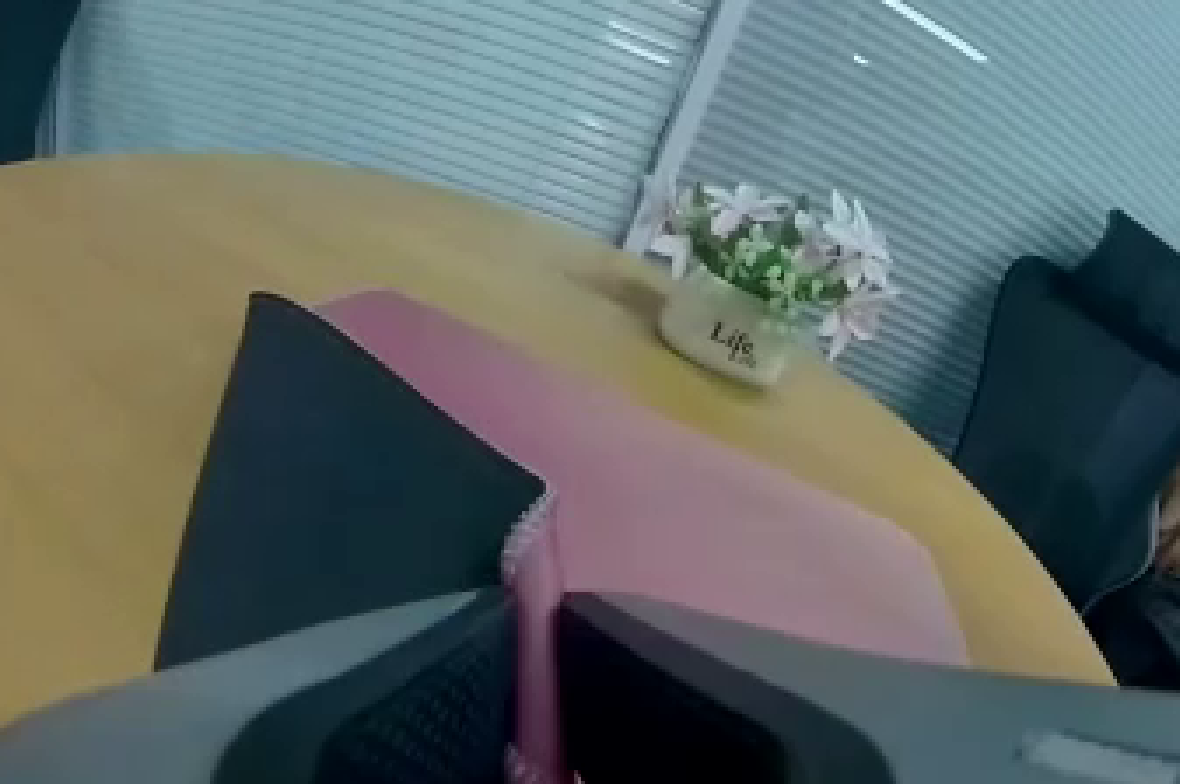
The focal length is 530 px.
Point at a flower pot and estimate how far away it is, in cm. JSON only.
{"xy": [723, 327], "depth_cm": 45.2}
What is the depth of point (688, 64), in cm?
66.6
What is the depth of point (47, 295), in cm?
24.9
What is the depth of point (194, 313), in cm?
29.0
